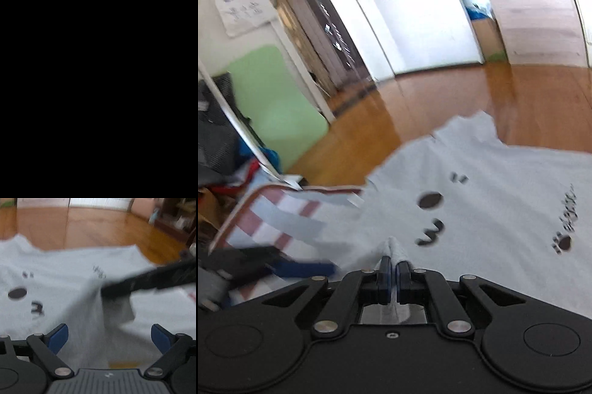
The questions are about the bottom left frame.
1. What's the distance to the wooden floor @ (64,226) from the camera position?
29.3 inches.
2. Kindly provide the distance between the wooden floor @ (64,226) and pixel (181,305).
26.0 inches.
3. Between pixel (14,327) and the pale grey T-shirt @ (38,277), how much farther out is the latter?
4.4 inches.
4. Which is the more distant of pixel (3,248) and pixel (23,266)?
Pixel (3,248).
